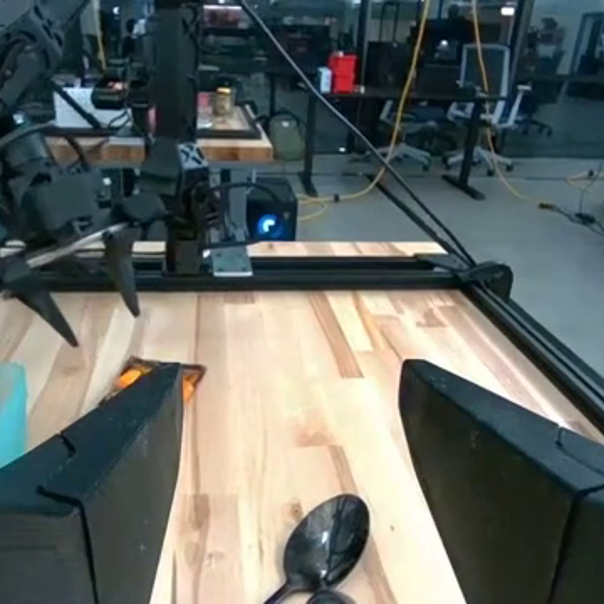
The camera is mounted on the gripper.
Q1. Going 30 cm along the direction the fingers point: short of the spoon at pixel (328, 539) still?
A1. No.

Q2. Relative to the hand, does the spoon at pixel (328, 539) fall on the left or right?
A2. right

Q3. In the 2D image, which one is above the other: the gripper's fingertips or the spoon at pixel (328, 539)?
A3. The gripper's fingertips.

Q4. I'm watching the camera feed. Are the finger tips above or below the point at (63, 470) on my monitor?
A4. Above.

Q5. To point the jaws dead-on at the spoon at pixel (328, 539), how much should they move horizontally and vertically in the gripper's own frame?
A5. 3.7 cm to the right, 20.6 cm down.

